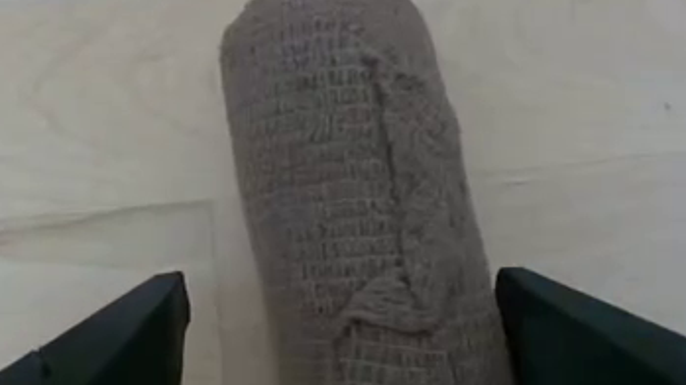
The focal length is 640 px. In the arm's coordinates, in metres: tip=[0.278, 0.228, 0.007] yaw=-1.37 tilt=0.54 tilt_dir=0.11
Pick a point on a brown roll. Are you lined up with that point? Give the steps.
Brown roll: pixel (376, 244)
Going straight down, the gripper lands at: (343, 291)
Error right in the image ≈ 0.002 m
Error up in the image ≈ 0.007 m
Image right, in the arm's axes = (cos(yaw), sin(yaw)) = (cos(-1.37), sin(-1.37)) = (0.199, -0.980)
Image up, in the arm's axes = (-sin(yaw), cos(yaw)) = (0.980, 0.199)
Move = error right × image right + error up × image up = 0.002 × (0.199, -0.980) + 0.007 × (0.980, 0.199) = (0.007, -0.001) m
New position = tip + move = (0.278, 0.228) + (0.007, -0.001) = (0.285, 0.227) m
Length of the move = √(0.007² + (-0.001)²) = 0.007 m
Lined up (within 0.02 m)? 0.007 < 0.02, so yes
